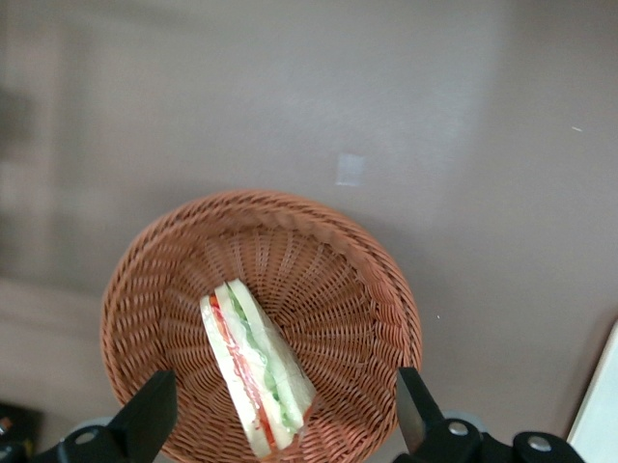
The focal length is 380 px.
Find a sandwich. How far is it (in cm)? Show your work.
Location: (252, 367)
Opposite edges: (228, 281), (292, 442)
Apparent size = sqrt((292 - 228)^2 + (442 - 281)^2) = 173 px
Real size ≈ 14.9 cm
Distance = focal length * real size / apparent size = 380 * 14.9 / 173 = 32.7 cm
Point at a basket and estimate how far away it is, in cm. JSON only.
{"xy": [339, 288], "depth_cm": 37.3}
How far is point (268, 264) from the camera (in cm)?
36.8
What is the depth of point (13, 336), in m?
0.41
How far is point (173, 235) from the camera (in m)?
0.33
